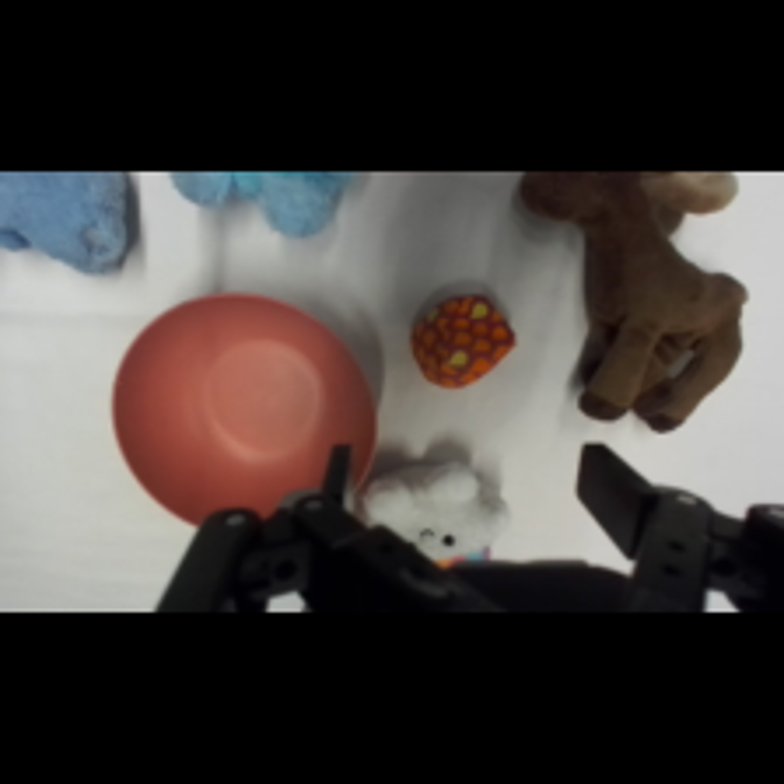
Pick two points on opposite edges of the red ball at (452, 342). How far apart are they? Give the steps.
Actual size ≈ 7.2 cm
Edges: (422, 373), (494, 301)
Size in the image = √((494 − 422)² + (373 − 301)²) = 102 px
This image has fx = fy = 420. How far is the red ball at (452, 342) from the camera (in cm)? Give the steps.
Depth = focal length × actual size / size in the image = 420 × 7.2 / 102 = 29.6 cm
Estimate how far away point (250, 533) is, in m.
0.097
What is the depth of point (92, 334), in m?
0.326
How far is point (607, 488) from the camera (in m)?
0.131
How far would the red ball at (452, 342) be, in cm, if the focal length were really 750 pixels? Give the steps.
Depth = focal length × actual size / size in the image = 750 × 7.2 / 102 = 52.9 cm
